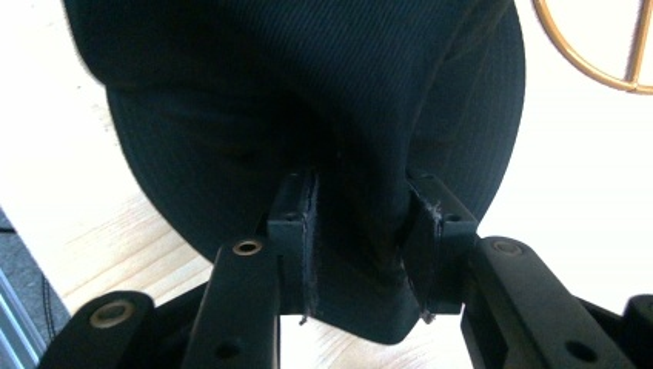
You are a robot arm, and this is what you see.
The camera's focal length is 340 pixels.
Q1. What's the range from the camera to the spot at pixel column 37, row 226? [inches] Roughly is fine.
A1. 8

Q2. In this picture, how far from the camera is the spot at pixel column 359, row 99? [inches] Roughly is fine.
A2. 3

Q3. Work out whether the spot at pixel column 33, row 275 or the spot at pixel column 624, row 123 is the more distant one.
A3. spot at pixel column 33, row 275

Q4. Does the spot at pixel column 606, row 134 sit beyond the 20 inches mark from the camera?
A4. no

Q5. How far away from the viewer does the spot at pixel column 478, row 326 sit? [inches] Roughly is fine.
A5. 3

